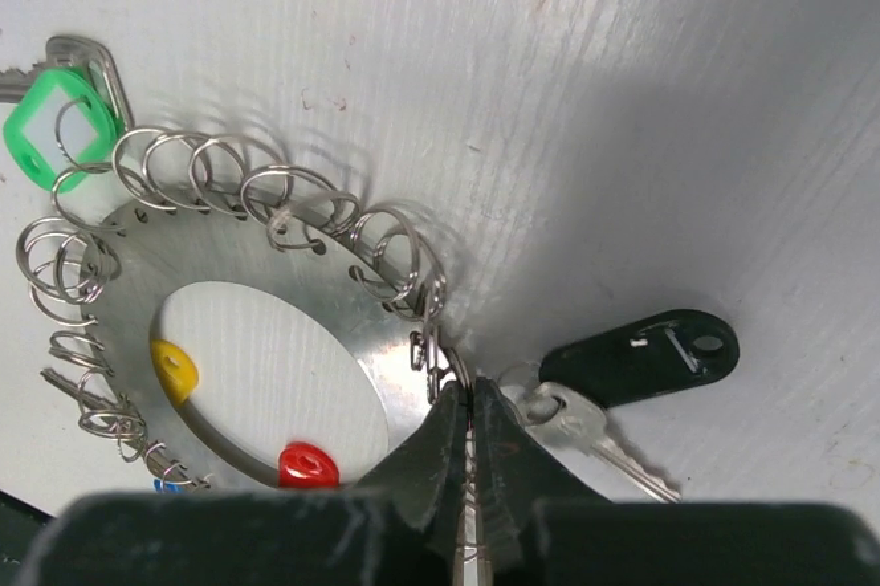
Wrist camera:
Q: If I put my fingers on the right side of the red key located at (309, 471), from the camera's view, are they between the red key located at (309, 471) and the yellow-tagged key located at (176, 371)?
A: no
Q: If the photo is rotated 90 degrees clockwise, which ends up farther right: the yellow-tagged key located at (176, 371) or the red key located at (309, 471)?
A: the yellow-tagged key
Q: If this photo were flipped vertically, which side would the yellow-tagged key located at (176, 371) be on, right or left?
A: left
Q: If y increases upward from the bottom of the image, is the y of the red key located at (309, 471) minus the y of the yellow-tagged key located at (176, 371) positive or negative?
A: negative
